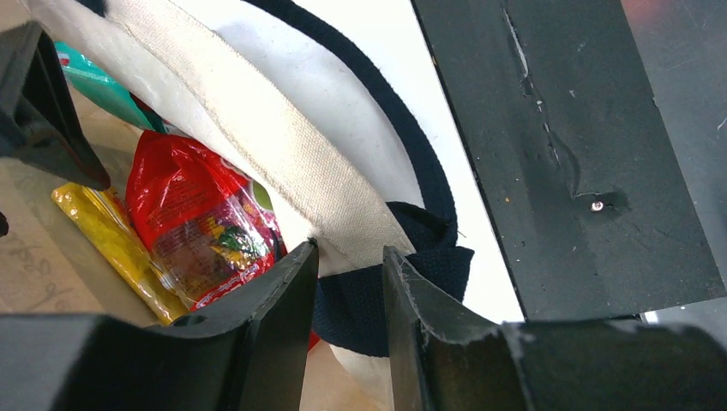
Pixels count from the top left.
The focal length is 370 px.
Sorting items by how far they are from the camera, closest first, does the red snack packet located at (207, 231) come after the tote located at (147, 38)? Yes
If the image were flipped so that left becomes right, which side of the red snack packet located at (207, 231) would the yellow packet located at (94, 209) be on, left or right? Right
Hit the red snack packet located at (207, 231) sideways toward the farthest side edge of the frame. Which way is that, left or right? Right
In top-left-origin pixel coordinates, would checking whether the y of the red snack packet located at (207, 231) is below the y of the tote located at (147, 38) numerically return true? No
If someone said the tote located at (147, 38) is farther from the camera than the red snack packet located at (207, 231), would they be wrong or right? Wrong
